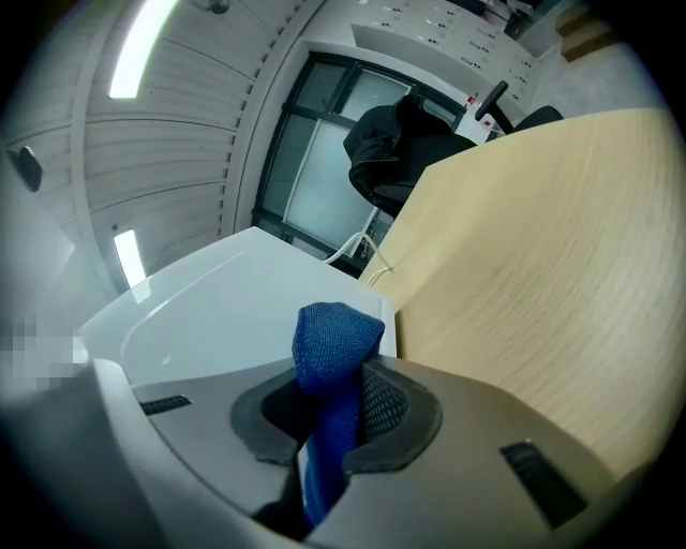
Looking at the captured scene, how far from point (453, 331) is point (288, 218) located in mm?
2762

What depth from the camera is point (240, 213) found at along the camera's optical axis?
2268 mm

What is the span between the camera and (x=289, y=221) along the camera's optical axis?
8.387 ft

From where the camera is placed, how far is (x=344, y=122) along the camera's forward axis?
1649mm

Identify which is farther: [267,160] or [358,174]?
[267,160]

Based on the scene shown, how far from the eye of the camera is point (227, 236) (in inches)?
94.94

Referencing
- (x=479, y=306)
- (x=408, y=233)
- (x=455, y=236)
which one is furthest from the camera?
(x=408, y=233)

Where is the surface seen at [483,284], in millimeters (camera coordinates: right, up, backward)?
(116, -9, -106)

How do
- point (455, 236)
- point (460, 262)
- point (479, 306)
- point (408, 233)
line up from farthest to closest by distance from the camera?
point (408, 233) > point (455, 236) > point (460, 262) > point (479, 306)

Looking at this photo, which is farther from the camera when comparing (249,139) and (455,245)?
(249,139)

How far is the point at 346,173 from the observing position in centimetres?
204.7

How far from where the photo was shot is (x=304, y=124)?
1.85 m

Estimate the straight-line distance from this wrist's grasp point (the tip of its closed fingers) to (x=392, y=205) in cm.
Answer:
68.8

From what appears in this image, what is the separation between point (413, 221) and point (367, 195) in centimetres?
36.8

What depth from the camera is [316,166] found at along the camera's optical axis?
2072mm

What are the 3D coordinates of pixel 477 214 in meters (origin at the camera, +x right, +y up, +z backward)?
(0.153, 0.065, -0.144)

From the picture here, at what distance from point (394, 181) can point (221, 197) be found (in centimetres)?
260.5

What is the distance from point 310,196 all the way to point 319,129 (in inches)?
38.79

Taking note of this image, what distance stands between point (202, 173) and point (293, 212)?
56.16 inches

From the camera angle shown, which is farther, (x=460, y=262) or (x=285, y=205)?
(x=285, y=205)

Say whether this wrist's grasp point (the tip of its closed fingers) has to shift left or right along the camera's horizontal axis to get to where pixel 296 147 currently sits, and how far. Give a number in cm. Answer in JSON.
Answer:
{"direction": "left", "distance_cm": 65.2}

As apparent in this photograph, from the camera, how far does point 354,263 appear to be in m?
2.55

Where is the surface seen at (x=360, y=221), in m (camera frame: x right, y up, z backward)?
(0.303, 0.770, -2.333)

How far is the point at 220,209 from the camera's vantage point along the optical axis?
6.999 ft

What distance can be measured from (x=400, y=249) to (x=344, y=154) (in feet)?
7.19

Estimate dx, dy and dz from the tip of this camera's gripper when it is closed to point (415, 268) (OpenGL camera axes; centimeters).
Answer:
(13.0, 6.1, -14.5)
